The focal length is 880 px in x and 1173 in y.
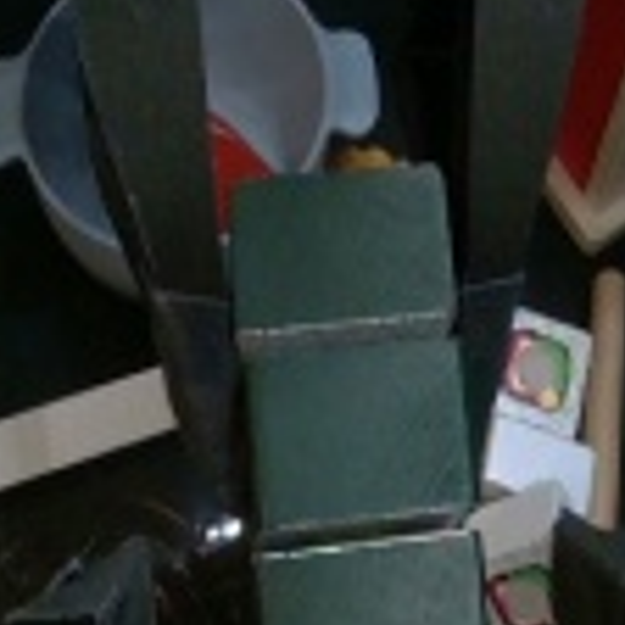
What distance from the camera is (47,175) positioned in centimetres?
33.0

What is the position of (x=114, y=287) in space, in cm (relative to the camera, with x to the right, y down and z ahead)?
(-7.3, -0.6, 32.5)

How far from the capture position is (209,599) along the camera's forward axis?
270 millimetres

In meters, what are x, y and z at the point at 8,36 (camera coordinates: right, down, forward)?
(-0.140, -0.094, 0.418)

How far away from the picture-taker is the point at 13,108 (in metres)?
0.32

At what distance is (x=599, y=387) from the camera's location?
0.33 meters

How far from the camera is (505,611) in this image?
0.915ft

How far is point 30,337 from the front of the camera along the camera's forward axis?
13.58 inches

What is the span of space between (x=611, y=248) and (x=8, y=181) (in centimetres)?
25.5

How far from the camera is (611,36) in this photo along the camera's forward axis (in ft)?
1.06

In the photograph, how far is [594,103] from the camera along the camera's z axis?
0.34 m

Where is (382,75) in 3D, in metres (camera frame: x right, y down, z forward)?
(0.032, -0.079, 0.411)

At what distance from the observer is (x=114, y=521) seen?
0.926 feet
